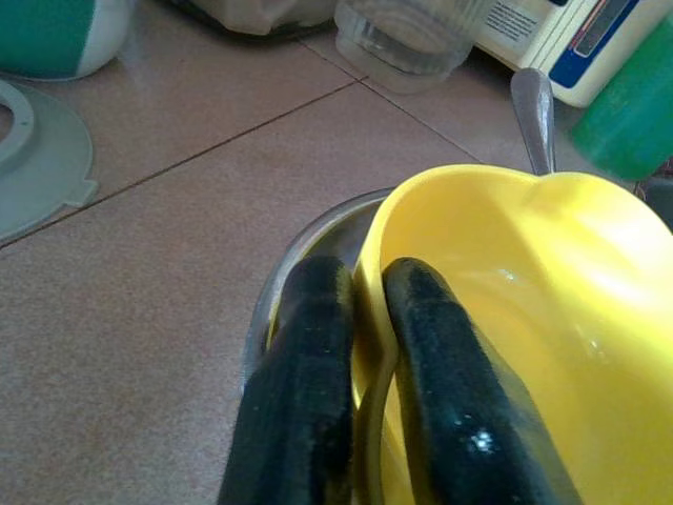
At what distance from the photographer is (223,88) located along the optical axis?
22.7 centimetres

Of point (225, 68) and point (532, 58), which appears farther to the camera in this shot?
point (532, 58)

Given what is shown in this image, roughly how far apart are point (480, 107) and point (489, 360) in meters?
0.262

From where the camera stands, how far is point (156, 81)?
0.214 meters

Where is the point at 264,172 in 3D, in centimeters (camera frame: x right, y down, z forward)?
(-3.6, -3.8, 19.8)

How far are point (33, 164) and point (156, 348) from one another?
0.089 metres

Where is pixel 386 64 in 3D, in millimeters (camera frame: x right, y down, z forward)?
(29, -118, 265)

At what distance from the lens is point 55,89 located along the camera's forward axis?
187mm

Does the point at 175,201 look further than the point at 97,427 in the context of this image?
Yes

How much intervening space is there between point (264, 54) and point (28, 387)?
21.5 centimetres

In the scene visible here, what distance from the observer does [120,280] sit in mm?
146

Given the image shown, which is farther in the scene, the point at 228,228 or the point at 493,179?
the point at 228,228

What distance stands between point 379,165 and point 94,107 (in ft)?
0.452

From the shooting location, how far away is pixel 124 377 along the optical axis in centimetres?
12.7

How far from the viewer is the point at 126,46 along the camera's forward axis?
0.222 m

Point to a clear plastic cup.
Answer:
(408,39)

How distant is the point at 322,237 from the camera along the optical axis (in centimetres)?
17.4

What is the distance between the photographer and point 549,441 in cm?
5.6
